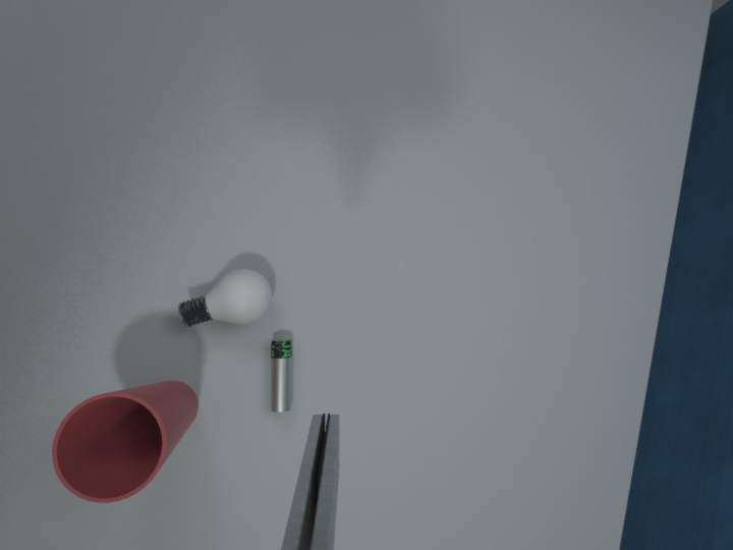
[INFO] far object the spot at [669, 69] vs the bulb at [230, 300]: spot at [669, 69]
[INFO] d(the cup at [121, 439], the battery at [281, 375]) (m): 0.145
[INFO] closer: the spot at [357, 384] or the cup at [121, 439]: cup at [121, 439]
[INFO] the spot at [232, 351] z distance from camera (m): 0.390
